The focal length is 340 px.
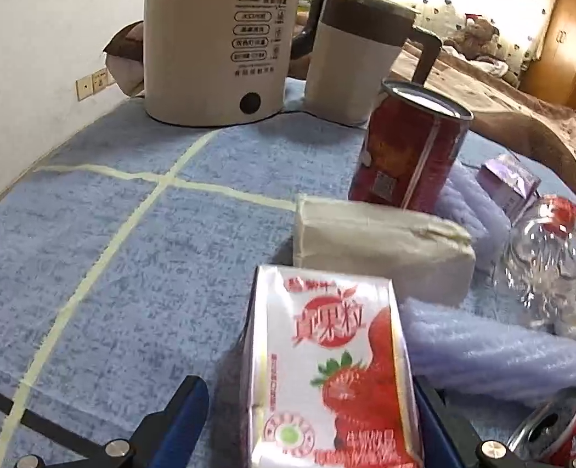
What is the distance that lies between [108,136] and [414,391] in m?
0.275

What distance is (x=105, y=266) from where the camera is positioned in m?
0.146

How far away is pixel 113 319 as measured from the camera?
12.6 cm

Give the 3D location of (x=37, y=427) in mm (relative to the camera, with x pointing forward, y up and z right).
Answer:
(84, -66, -96)

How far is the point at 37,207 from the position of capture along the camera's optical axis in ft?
0.561

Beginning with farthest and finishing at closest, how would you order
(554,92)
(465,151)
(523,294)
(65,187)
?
(554,92) > (465,151) > (65,187) > (523,294)

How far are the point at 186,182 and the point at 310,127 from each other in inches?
5.41

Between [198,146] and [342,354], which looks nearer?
[342,354]

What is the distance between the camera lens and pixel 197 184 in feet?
0.661

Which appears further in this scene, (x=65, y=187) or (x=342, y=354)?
(x=65, y=187)

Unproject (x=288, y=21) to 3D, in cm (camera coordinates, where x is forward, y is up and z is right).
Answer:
(25.0, 18.6, -0.2)

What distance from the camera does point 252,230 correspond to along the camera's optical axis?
178 mm

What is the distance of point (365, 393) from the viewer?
85 mm

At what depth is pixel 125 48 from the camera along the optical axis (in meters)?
0.532

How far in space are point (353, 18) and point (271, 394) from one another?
29.0cm

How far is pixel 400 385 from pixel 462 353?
1.50 inches

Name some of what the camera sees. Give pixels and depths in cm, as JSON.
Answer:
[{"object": "kettle", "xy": [221, 24], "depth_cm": 22.0}, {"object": "strawberry milk carton", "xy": [331, 381], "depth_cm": 8.7}, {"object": "upright red can", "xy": [408, 151], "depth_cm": 15.3}, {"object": "tissue pack", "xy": [380, 249], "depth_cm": 13.7}, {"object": "blue table", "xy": [62, 255], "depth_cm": 14.7}]

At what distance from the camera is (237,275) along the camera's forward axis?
0.154 m
